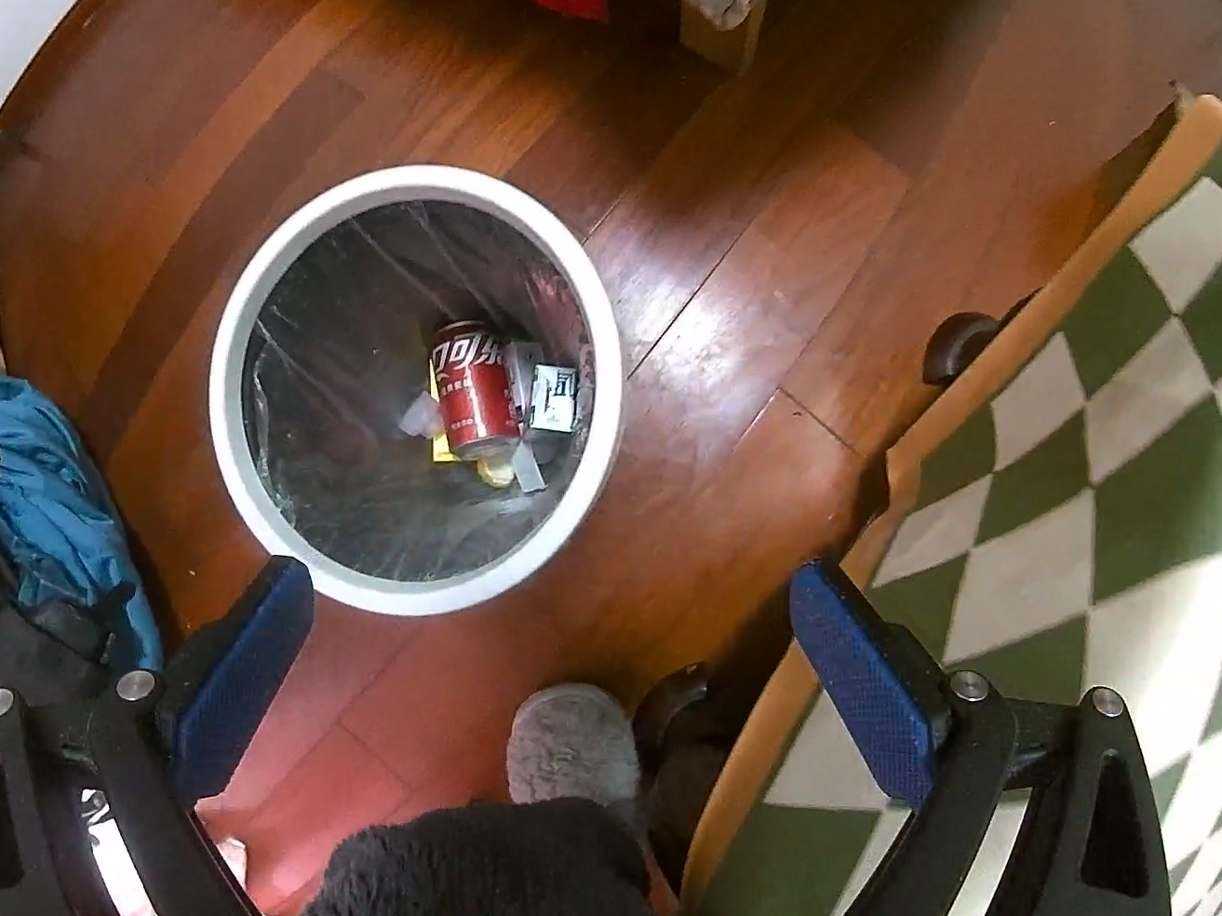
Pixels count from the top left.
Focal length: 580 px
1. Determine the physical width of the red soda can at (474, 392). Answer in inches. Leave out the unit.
2.3
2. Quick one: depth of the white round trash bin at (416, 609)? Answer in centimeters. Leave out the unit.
27.0
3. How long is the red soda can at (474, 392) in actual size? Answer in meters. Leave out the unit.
0.113
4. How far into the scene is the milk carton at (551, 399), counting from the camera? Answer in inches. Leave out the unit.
15.9
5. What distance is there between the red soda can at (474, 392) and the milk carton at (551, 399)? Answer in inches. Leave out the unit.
3.3
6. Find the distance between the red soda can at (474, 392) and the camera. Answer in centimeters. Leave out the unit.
45.9
